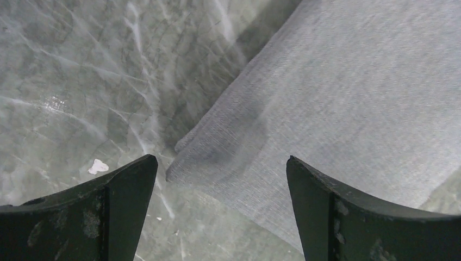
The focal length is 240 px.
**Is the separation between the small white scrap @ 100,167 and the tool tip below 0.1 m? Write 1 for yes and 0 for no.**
1

